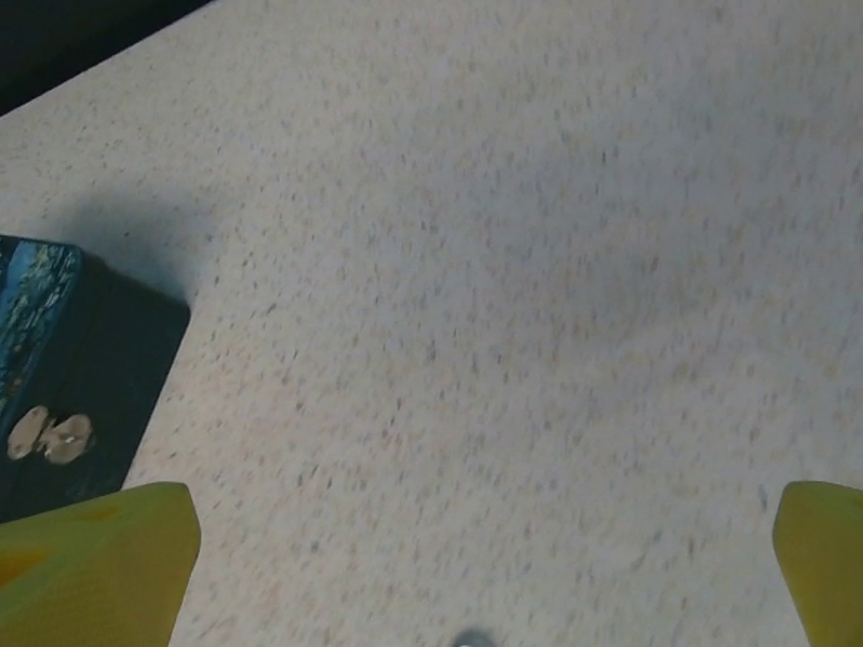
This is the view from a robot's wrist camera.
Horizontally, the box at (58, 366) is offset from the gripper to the left.
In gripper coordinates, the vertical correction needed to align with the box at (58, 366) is 7.3 cm down.
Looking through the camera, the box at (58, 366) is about 26.4 cm away.
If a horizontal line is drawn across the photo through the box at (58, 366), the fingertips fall below it.
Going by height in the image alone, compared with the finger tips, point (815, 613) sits lower.
